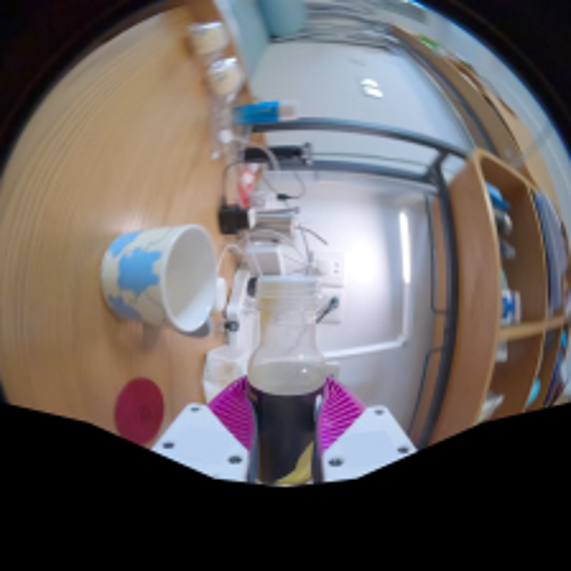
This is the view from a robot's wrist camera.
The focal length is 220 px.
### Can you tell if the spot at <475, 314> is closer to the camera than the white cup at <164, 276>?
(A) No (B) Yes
(A)

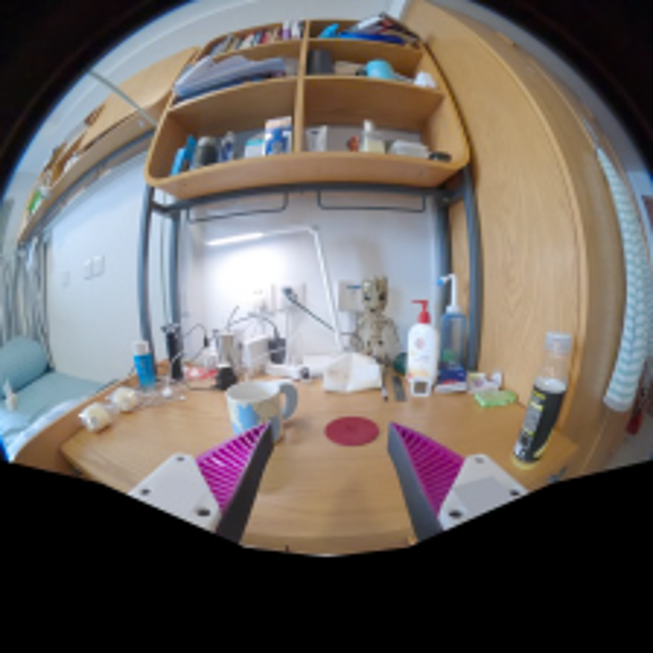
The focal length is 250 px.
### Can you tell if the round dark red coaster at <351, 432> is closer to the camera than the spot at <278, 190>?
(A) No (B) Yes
(B)

